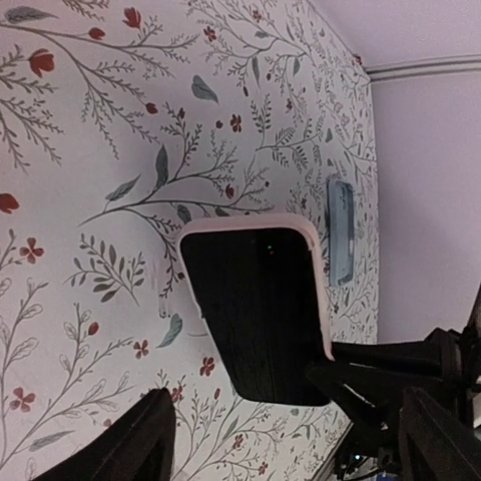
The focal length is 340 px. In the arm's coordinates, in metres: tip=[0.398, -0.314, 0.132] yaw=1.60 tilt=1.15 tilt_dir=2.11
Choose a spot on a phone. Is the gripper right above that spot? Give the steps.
Phone: at (254, 271)
Where the gripper would land: (74, 336)
Offset right in the picture ≈ 0.059 m
Offset up in the picture ≈ 0.035 m
Picture right, in the arm's axes = (cos(yaw), sin(yaw)) = (cos(1.60), sin(1.60)) = (-0.029, 1.000)
Picture up, in the arm's axes = (-sin(yaw), cos(yaw)) = (-1.000, -0.029)
Move = offset right * picture right + offset up * picture up = 0.059 * (-0.029, 1.000) + 0.035 * (-1.000, -0.029) = (-0.037, 0.058) m
Goal = tip + move = (0.398, -0.314) + (-0.037, 0.058) = (0.361, -0.256) m
Length of the move = sqrt((-0.037)^2 + 0.058^2) = 0.069 m
Lined up (within 0.02 m)? 0.069 >= 0.02, so no
